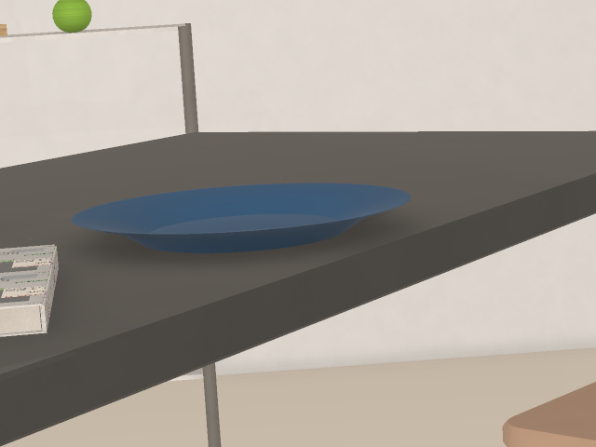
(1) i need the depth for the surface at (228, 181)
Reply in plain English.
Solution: 50.5 in.
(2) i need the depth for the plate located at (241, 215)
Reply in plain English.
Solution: 41.6 in.
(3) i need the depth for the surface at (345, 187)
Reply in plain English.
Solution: 41.9 in.
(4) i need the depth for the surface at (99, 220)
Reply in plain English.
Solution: 39.4 in.
